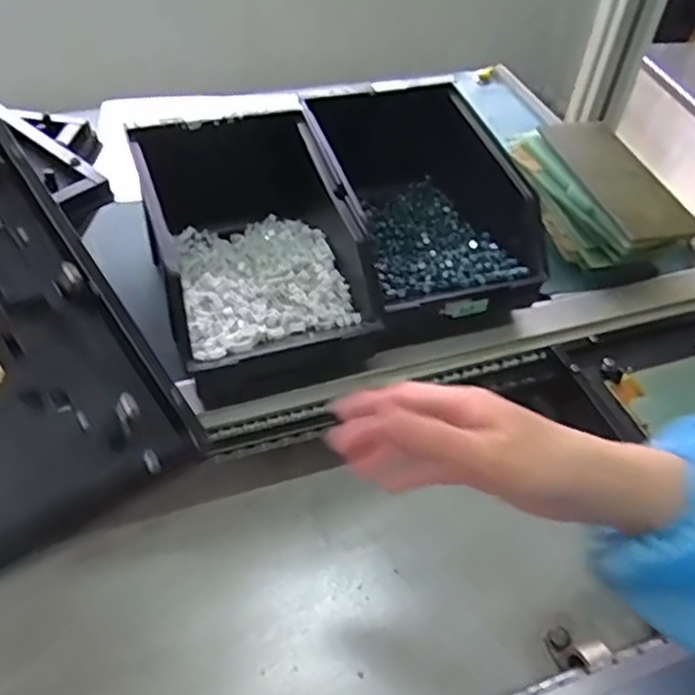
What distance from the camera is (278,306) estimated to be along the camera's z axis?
52.8 cm

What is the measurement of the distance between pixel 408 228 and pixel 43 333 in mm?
386

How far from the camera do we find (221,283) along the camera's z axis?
0.513 meters

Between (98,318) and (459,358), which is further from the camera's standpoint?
(459,358)

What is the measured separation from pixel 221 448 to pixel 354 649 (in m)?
0.183

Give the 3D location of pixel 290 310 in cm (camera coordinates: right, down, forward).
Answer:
(-4.6, -3.0, 52.6)

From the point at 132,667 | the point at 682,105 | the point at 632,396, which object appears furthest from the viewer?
the point at 682,105

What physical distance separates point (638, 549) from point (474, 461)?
9.3 cm

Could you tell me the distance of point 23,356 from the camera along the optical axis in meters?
0.318

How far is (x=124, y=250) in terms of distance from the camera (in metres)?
0.593

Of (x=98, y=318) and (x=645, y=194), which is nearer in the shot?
(x=98, y=318)

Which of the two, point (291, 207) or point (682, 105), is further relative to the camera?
point (682, 105)

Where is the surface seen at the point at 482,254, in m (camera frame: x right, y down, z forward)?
(0.118, -0.081, 0.565)

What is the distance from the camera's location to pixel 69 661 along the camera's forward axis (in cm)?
45.7

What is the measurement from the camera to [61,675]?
0.452m

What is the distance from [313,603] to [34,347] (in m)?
0.310

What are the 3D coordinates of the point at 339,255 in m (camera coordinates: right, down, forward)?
(-0.007, -0.077, 0.541)

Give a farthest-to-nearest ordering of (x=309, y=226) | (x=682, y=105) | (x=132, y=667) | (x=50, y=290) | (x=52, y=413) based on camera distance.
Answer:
(x=682, y=105) → (x=309, y=226) → (x=132, y=667) → (x=50, y=290) → (x=52, y=413)

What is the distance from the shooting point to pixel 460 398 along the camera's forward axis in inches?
14.12

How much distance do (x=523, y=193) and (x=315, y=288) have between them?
0.617 feet

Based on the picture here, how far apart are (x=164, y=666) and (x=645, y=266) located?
581 millimetres

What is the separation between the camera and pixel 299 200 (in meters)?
0.631

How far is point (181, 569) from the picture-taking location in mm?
516
